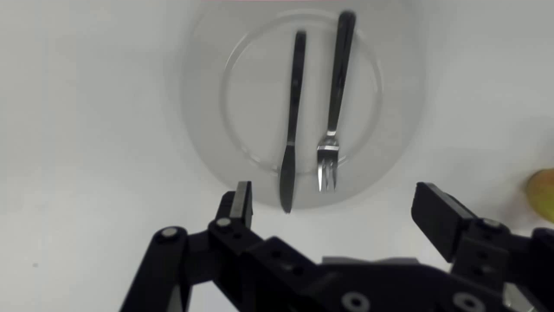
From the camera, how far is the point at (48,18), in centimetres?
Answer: 30.3
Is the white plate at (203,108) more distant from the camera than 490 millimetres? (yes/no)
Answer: no
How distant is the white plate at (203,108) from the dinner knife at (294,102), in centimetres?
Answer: 10.1
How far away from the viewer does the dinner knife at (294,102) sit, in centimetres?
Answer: 32.7
